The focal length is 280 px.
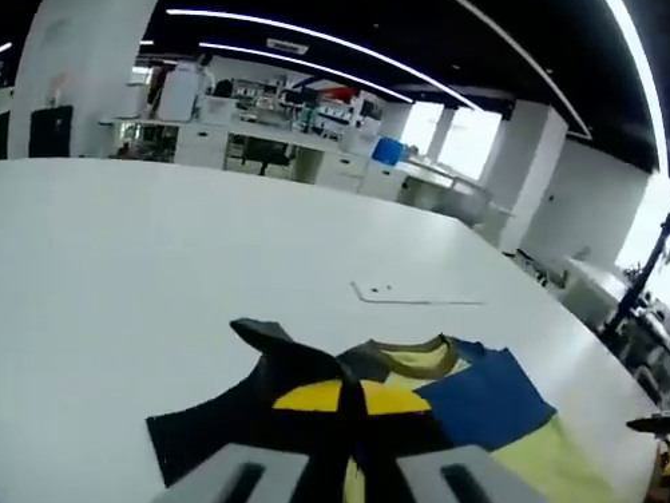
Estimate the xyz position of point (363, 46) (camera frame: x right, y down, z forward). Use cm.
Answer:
(45.8, -373.1, 410.4)

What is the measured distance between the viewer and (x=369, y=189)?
2.46 m

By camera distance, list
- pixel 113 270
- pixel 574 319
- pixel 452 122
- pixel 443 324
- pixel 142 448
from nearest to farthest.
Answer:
pixel 142 448
pixel 113 270
pixel 443 324
pixel 574 319
pixel 452 122

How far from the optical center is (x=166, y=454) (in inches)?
5.51

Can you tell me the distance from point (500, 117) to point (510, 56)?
2.15m

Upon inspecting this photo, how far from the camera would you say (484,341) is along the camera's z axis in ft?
1.31

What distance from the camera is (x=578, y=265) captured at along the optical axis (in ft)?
5.66

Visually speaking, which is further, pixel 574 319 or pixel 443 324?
pixel 574 319

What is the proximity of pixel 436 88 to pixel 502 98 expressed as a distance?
1944mm

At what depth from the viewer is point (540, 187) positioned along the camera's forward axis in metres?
3.60

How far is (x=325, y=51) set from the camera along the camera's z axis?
5.08 meters

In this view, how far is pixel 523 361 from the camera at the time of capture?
37.2 centimetres

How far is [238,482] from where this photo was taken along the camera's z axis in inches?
1.90

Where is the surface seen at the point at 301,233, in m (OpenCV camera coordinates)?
(-0.069, -0.037, 0.576)

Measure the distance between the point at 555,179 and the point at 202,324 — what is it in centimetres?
570.3

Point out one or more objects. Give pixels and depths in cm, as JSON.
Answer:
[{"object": "thin pale strip", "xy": [417, 297], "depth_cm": 47.1}, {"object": "dark sleeve", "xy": [209, 431], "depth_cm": 17.6}, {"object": "white table", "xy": [110, 284], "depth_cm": 27.6}, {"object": "blue panel", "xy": [486, 397], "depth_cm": 28.0}]

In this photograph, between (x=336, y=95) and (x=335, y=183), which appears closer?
(x=335, y=183)

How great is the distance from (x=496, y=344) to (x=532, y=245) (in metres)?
5.14
